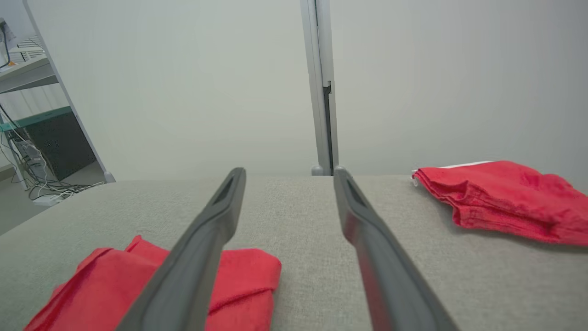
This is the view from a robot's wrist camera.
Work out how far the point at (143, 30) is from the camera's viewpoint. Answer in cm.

approx. 68.6cm

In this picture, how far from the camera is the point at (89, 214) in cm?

approx. 42.2cm

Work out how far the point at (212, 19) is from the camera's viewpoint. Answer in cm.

approx. 62.4cm

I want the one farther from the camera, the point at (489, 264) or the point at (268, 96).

the point at (268, 96)

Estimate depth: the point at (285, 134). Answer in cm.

approx. 72.3cm

